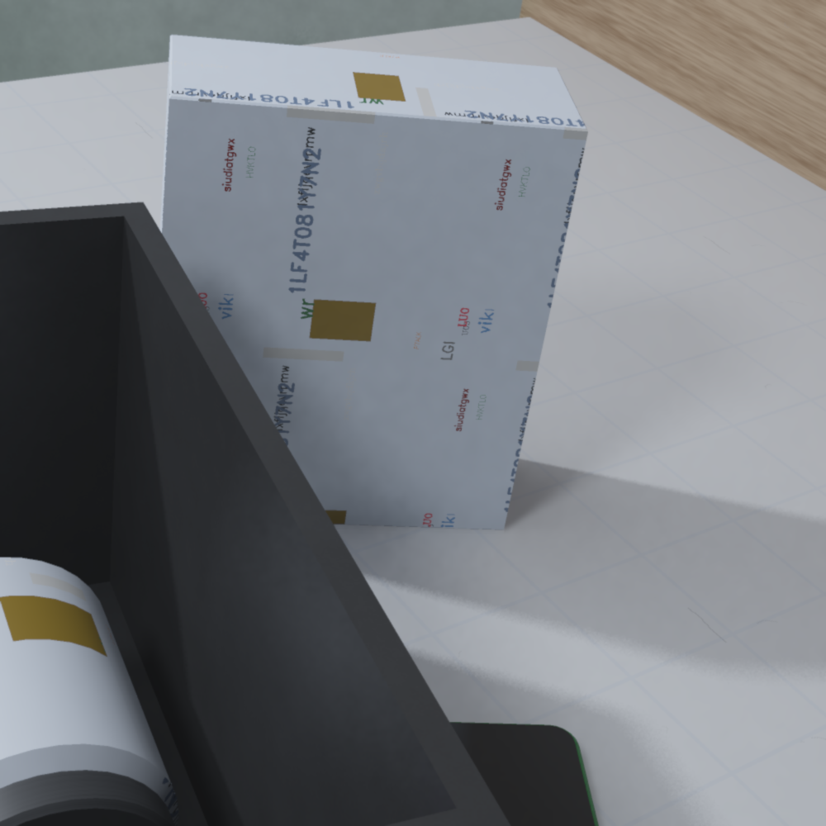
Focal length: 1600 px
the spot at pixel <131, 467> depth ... 0.593 m
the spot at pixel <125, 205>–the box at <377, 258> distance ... 0.111 m
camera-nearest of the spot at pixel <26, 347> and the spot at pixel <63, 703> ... the spot at pixel <63, 703>
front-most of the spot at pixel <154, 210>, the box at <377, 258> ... the box at <377, 258>
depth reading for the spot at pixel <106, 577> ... 0.649 m
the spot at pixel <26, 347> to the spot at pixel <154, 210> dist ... 0.367 m
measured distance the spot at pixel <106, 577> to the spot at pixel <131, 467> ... 0.076 m
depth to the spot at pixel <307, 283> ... 0.635 m
